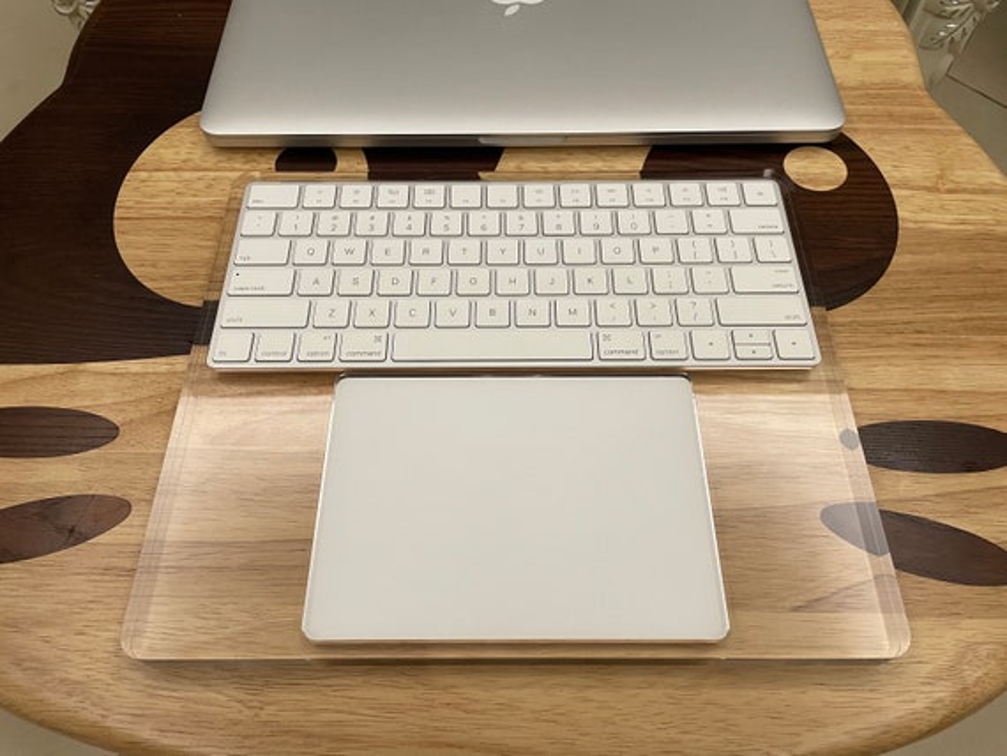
How long would a straight line from the spacebar key seen at (492, 347) to the shift key seen at (264, 313) be?
Answer:
4.2 in
How far away from the viewer does the shift key seen at (264, 313) sit?
Answer:
24.3 in
What's the length of the vector from the white wireless keyboard seen at (511, 274) to the white trackpad seen at (513, 511)?
Answer:
4.9 in
Could you estimate how far the spacebar key seen at (492, 347) is from the camera?
Answer:
23.8 in
Does the white wireless keyboard lie beyond 14 in of the camera? Reply YES or NO.
Answer:
YES
What's the range from the camera to the white trackpad?
Answer:
22.1 in
